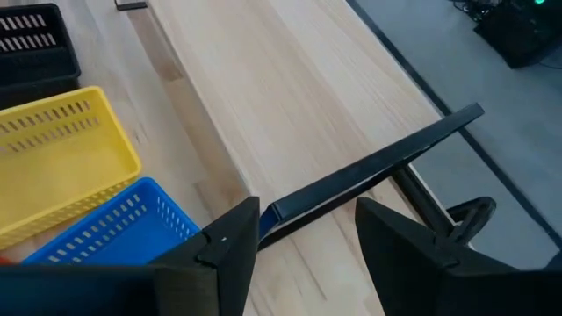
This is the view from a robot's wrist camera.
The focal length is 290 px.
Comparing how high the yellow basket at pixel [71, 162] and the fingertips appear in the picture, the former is higher.
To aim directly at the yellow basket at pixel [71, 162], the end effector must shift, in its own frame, down.
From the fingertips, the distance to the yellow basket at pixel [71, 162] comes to 0.311 meters.
